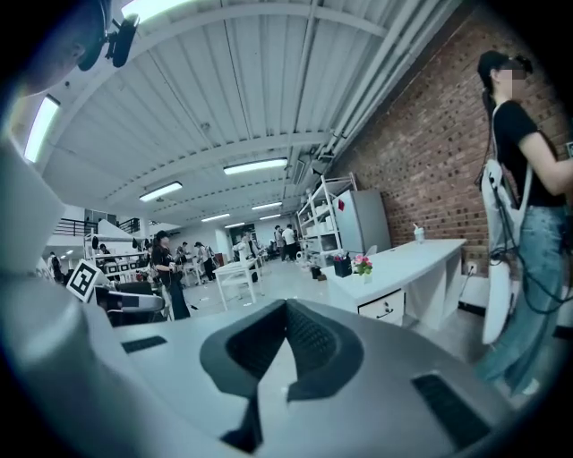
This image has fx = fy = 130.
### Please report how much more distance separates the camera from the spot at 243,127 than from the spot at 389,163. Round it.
0.4 m

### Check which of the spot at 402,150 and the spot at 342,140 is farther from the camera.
the spot at 342,140

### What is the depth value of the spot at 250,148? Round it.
2.2 m

